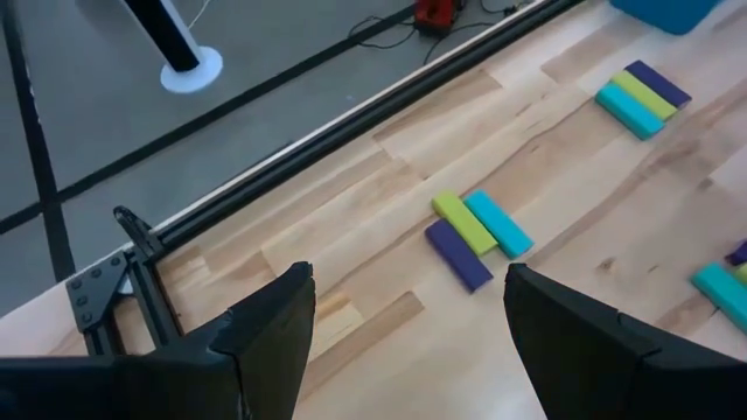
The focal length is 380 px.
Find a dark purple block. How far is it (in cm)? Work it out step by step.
Position in the image: (468, 267)
Opposite edges: (433, 224), (481, 284)
Apparent span = √((481 − 433)² + (284 − 224)²) = 77 px
Actual span ≈ 7.4 cm
Distance from the camera = focal length × actual span ÷ apparent span = 380 × 7.4 ÷ 77 = 36.5 cm
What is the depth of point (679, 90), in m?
0.42
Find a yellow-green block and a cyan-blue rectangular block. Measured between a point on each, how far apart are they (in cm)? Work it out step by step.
Yellow-green block: at (449, 208), depth ≈ 38.5 cm
Cyan-blue rectangular block: at (515, 243), depth ≈ 36.1 cm
Offset across the image ≈ 6.7 cm
Depth offset = 38.5 − 36.1 = 2.4 cm
Total distance = √(offset across the image² + depth offset²) = √(6.7² + 2.4²) = 7.1 cm
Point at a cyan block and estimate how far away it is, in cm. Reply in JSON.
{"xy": [714, 281], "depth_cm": 32.7}
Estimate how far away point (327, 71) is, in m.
1.70
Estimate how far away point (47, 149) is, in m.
1.67
